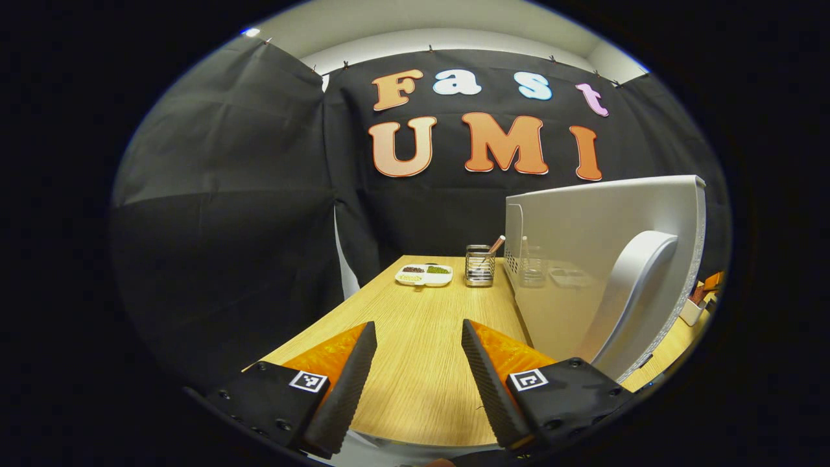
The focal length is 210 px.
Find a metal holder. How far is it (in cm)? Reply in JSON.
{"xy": [480, 266], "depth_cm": 53.4}
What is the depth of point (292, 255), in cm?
69.8
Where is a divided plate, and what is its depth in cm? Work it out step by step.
Location: (425, 274)
Edges: (395, 275), (452, 275)
Apparent size = 452 - 395 = 57 px
Real size: about 17.0 cm
Depth = focal length * real size / apparent size = 210 * 17.0 / 57 = 62.6 cm
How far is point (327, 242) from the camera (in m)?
0.905
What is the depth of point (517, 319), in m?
0.340
